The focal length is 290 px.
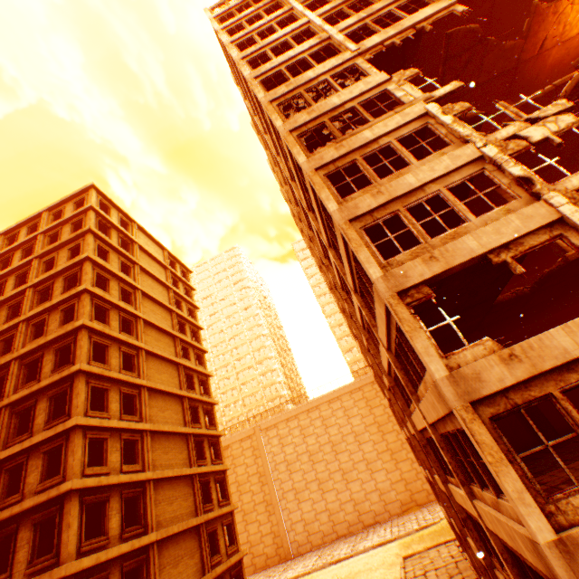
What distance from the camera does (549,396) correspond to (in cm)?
600

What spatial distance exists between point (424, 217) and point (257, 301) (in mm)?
66019

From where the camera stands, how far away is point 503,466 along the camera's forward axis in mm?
5586

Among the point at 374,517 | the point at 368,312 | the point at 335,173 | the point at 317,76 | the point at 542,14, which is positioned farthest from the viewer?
the point at 374,517

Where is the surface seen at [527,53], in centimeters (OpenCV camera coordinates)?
(1409, -1393, 1711)

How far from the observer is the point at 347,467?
44438 millimetres

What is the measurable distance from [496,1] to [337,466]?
173ft

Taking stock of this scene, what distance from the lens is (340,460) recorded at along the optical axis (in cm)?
4516

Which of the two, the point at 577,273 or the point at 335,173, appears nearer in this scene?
the point at 335,173

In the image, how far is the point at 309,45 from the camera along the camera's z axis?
15.7 m

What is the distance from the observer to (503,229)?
25.5 feet

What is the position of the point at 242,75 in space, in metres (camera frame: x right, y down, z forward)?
(-2.98, -13.44, 18.19)

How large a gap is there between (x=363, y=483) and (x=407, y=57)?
49692 mm

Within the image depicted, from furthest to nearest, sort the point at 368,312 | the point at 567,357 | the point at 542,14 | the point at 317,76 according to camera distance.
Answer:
the point at 542,14 > the point at 317,76 > the point at 368,312 > the point at 567,357

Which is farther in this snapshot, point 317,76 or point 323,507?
point 323,507

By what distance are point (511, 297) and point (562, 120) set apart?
7.04m

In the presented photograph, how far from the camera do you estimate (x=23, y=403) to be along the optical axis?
17125 millimetres

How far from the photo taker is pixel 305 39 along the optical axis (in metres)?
16.6

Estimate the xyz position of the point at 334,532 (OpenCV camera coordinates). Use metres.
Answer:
(6.39, 34.66, 41.31)

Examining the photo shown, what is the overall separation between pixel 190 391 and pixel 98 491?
1176 centimetres

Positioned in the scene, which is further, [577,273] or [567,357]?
[577,273]

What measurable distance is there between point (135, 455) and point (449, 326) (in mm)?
19730

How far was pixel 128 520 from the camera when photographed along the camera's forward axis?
55.9ft
